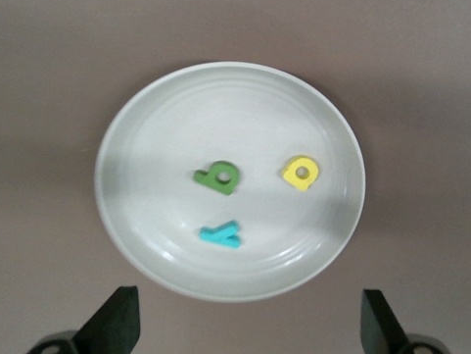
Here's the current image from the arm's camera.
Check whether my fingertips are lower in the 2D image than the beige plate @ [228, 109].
yes

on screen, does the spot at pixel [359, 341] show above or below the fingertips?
below

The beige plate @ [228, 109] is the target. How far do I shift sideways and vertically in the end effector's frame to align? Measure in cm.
2.5 centimetres left, 8.3 centimetres up

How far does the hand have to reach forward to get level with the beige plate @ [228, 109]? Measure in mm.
approx. 126 millimetres

